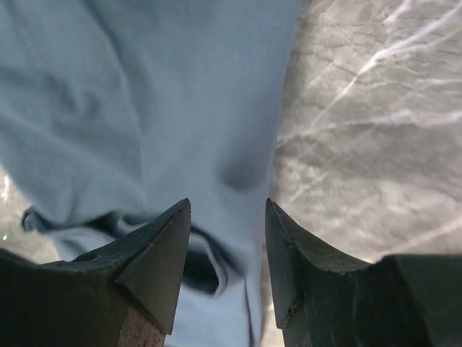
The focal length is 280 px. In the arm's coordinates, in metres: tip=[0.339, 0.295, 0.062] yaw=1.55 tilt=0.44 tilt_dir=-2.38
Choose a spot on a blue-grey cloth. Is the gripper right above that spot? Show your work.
Blue-grey cloth: at (140, 105)
Where the gripper would land: (249, 168)
Gap right in the picture ≈ -0.072 m
Gap up in the picture ≈ 0.036 m
Picture right, in the arm's axes = (cos(yaw), sin(yaw)) = (cos(1.55), sin(1.55)) = (0.021, 1.000)
Picture up, in the arm's axes = (-sin(yaw), cos(yaw)) = (-1.000, 0.021)
Move = gap right * picture right + gap up * picture up = -0.072 * (0.021, 1.000) + 0.036 * (-1.000, 0.021) = (-0.038, -0.071) m
Goal = tip + move = (0.339, 0.295) + (-0.038, -0.071) = (0.301, 0.224) m
Length of the move = sqrt((-0.038)^2 + (-0.071)^2) = 0.081 m
Lined up (within 0.02 m)? 0.081 >= 0.02, so no
